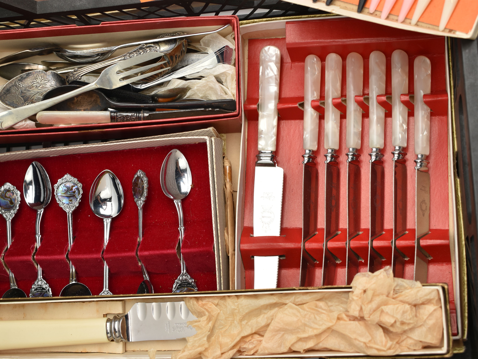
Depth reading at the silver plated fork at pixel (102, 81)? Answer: Approximately 45.3 cm
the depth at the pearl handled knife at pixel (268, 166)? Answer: Approximately 45.0 cm
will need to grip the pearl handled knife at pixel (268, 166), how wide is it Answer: Approximately 2.3 cm
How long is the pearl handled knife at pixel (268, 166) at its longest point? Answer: Approximately 19.5 cm
